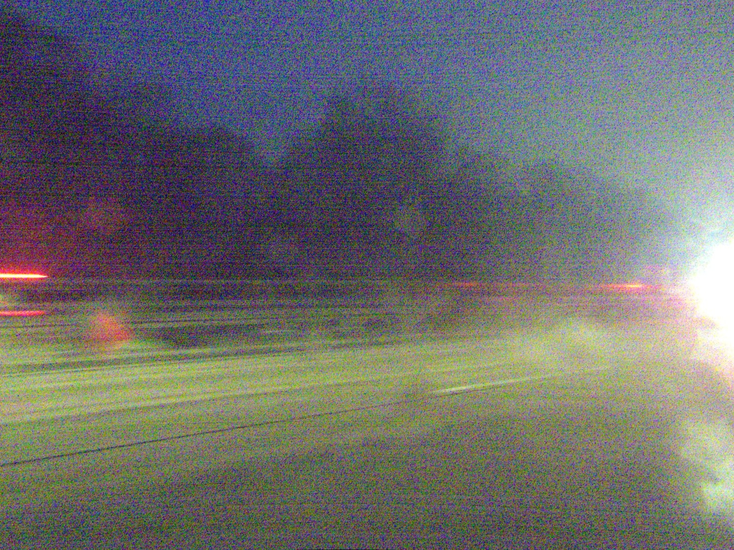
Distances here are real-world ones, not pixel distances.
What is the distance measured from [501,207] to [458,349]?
4775 centimetres

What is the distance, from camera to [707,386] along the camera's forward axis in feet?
21.0

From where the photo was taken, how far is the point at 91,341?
8093mm

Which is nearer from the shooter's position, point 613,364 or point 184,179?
point 613,364

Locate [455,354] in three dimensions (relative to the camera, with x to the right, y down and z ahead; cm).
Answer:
(162, 141, 834)

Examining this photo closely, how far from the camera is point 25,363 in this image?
7144mm

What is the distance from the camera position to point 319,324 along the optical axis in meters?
11.1

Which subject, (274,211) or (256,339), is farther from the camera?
(274,211)

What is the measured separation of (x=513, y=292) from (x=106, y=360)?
11.8 meters

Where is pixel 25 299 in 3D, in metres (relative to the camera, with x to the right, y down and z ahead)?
(-6.15, 0.42, 7.90)

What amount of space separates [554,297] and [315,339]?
9.65 meters

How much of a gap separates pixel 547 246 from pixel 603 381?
133ft

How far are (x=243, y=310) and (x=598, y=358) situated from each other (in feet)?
23.4

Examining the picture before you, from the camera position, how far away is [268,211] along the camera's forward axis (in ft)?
147

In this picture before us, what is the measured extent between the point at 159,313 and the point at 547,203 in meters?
63.1

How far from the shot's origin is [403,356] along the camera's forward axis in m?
7.94

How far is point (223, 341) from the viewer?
9.01m

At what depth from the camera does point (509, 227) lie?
51.7 meters

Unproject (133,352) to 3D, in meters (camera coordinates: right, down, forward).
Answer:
(-4.25, 1.36, 8.04)

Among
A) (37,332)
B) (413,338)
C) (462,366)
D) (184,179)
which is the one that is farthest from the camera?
(184,179)

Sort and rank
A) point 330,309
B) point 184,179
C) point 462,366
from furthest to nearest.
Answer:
point 184,179 → point 330,309 → point 462,366

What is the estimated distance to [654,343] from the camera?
409 inches

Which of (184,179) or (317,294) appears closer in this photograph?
(317,294)
